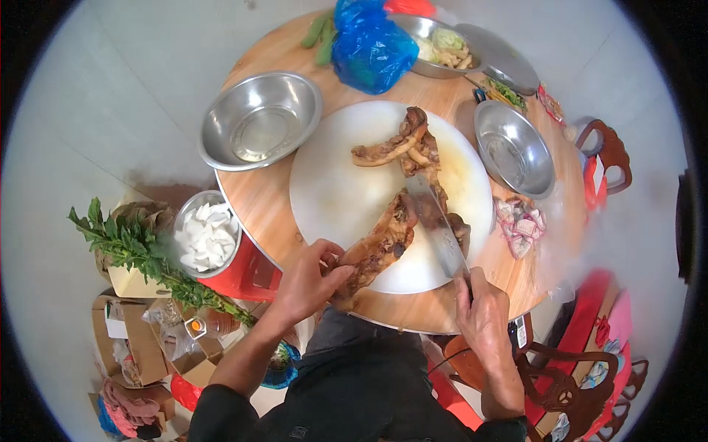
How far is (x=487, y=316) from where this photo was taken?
241 mm

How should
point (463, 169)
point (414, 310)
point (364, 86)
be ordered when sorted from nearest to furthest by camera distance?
point (414, 310)
point (463, 169)
point (364, 86)

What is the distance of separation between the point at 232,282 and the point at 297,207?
444 millimetres

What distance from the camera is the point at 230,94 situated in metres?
0.40

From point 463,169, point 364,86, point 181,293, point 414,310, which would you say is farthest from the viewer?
point 181,293

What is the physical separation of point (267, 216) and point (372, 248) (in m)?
0.22

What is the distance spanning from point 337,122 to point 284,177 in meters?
0.16

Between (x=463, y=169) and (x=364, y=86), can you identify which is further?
(x=364, y=86)

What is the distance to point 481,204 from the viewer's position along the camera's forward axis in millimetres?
421

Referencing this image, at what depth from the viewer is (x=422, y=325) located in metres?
0.39

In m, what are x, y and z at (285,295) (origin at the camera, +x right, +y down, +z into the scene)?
(-0.083, 0.095, 0.292)

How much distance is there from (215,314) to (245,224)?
682mm

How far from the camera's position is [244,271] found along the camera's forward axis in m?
0.68

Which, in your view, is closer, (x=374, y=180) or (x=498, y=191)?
(x=374, y=180)

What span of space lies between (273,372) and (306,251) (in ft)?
2.65

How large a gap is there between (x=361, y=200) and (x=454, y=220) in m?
0.17

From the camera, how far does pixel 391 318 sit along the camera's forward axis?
0.40 m

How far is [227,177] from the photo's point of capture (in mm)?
446

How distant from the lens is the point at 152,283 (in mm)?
669

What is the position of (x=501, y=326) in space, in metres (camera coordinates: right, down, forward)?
(0.216, 0.141, 0.239)

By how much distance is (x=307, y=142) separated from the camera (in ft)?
1.42

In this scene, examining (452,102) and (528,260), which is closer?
(528,260)

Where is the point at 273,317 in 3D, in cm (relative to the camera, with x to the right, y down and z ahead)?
(-10.0, 12.5, 28.1)
